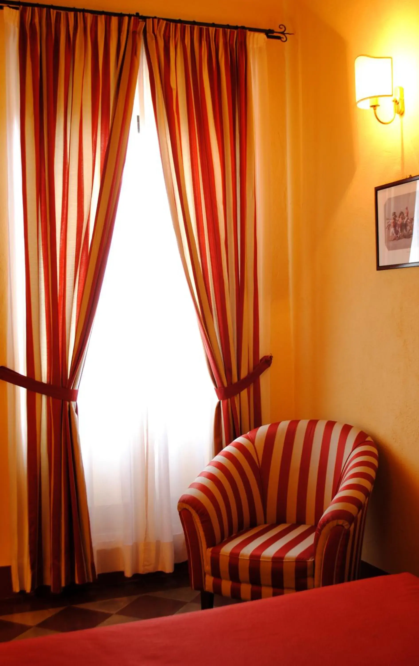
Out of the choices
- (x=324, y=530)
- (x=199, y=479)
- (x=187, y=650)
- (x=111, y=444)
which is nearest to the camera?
(x=187, y=650)

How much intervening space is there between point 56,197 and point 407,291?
1.78 metres

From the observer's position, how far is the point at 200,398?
359cm

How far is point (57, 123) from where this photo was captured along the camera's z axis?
3.24 m

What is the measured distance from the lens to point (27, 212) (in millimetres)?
3197

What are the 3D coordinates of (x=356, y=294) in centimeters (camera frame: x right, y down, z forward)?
(72, -19, 317)

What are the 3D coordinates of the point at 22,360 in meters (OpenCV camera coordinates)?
(-0.95, 0.14, 3.27)

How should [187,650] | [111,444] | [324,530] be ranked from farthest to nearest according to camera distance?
[111,444] → [324,530] → [187,650]

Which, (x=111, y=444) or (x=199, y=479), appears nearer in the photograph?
(x=199, y=479)

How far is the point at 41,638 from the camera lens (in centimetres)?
182

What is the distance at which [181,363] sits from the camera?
3.55 metres

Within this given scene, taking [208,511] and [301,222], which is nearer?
[208,511]

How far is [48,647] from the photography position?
1.75 meters

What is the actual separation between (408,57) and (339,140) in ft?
2.04

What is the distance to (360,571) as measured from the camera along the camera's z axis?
3125 millimetres

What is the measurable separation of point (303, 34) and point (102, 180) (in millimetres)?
1422

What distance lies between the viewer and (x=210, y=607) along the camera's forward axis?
283 centimetres

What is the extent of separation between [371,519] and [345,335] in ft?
2.97

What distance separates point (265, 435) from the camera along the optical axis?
3.26 m

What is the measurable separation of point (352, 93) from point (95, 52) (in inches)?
51.7

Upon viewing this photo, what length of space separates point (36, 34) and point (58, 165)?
0.64m

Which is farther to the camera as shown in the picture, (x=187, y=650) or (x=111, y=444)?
(x=111, y=444)

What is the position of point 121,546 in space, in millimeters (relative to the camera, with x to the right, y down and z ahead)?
(-470, 1142, 3438)
